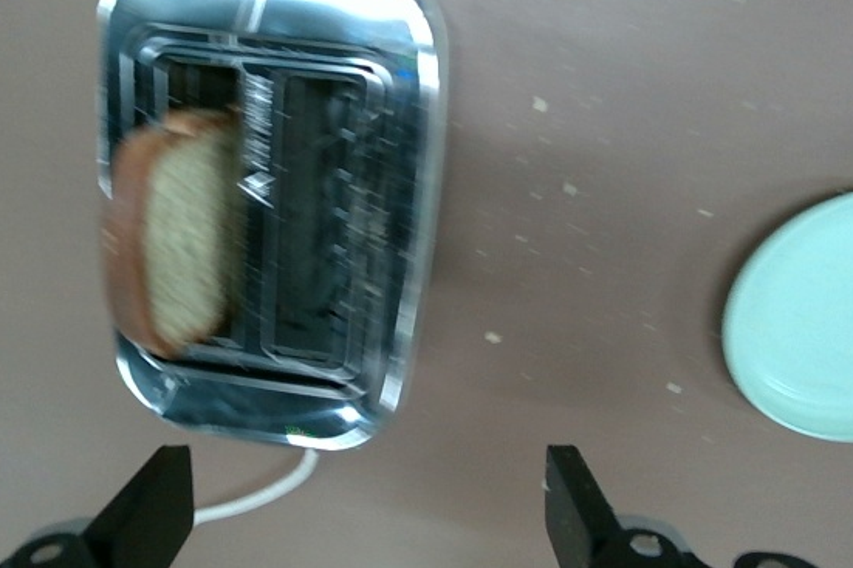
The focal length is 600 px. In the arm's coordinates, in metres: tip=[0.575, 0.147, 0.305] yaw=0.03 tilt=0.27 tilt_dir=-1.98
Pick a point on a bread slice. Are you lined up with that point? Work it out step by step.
Bread slice: pixel (172, 231)
Where the gripper would land: (417, 273)
Offset right in the picture ~ -0.103 m
Offset up in the picture ~ 0.030 m
Picture right, in the arm's axes = (cos(yaw), sin(yaw)) = (cos(0.03), sin(0.03)) = (1.000, 0.030)
Picture up, in the arm's axes = (-sin(yaw), cos(yaw)) = (-0.030, 1.000)
Move = offset right * picture right + offset up * picture up = -0.103 * (1.000, 0.030) + 0.030 * (-0.030, 1.000) = (-0.104, 0.027) m
Target = tip + move = (0.575, 0.147) + (-0.104, 0.027) = (0.471, 0.174) m
Distance to move = sqrt((-0.104)**2 + 0.027**2) = 0.107 m
Lined up (within 0.02 m)? 0.107 >= 0.02, so no
